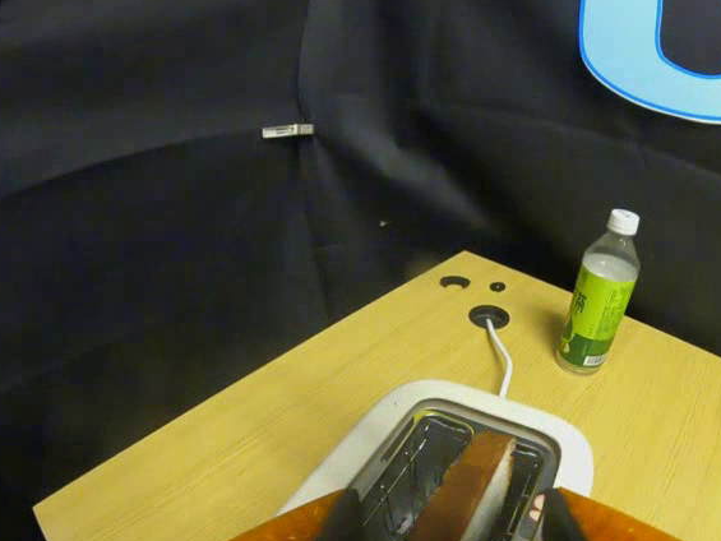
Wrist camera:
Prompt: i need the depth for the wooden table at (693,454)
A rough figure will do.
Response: 28 cm or so.

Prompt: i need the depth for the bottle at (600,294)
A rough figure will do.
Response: 38 cm or so.

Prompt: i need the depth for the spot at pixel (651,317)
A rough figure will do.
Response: 53 cm or so.

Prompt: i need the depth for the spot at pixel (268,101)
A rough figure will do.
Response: 72 cm or so.

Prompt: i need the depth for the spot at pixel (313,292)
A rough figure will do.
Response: 94 cm or so.

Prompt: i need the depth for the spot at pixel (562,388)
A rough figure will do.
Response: 41 cm or so.

